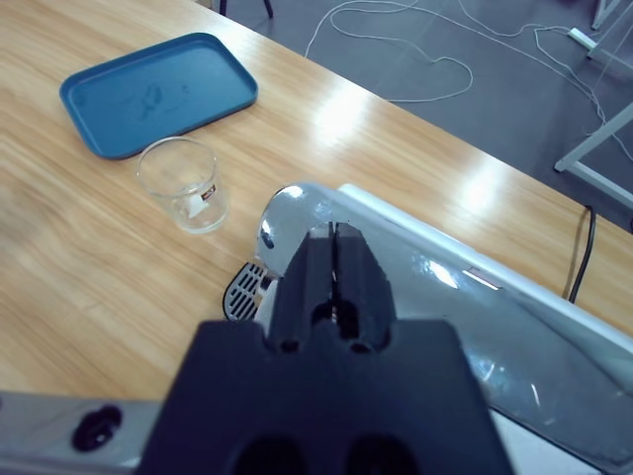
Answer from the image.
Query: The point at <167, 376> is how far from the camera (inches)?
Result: The depth is 11.1 in.
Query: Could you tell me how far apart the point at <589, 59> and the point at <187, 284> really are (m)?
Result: It's about 2.896 m.
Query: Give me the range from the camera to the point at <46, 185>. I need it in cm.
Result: About 34.2 cm from the camera.
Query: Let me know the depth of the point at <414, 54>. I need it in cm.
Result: That's 168.7 cm.
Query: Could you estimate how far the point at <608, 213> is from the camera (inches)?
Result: 55.5 in from the camera.
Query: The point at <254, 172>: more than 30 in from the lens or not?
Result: no
